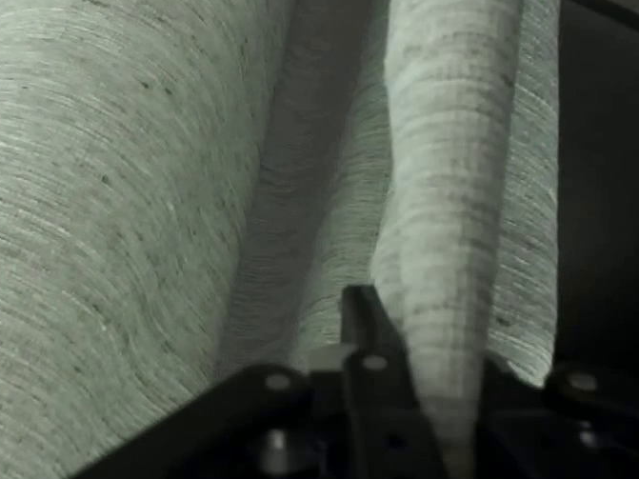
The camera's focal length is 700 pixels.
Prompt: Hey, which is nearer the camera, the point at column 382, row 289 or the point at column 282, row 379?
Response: the point at column 282, row 379

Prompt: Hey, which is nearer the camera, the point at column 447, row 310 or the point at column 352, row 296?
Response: the point at column 447, row 310

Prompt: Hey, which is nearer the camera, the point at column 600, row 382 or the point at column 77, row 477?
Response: the point at column 77, row 477

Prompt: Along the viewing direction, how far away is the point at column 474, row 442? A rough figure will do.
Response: 12 centimeters

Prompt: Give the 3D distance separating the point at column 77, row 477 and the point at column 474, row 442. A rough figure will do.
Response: 6 centimeters

